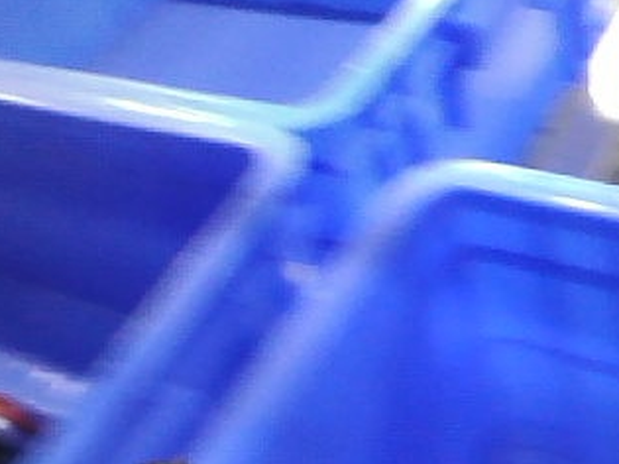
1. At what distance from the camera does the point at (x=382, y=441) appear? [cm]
Approximately 34.7 centimetres
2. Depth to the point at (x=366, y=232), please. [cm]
Approximately 33.3 centimetres
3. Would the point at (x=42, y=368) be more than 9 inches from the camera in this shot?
Yes
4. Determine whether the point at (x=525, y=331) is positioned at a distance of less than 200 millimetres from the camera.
No
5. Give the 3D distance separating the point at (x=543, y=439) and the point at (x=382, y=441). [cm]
Approximately 10.8 centimetres
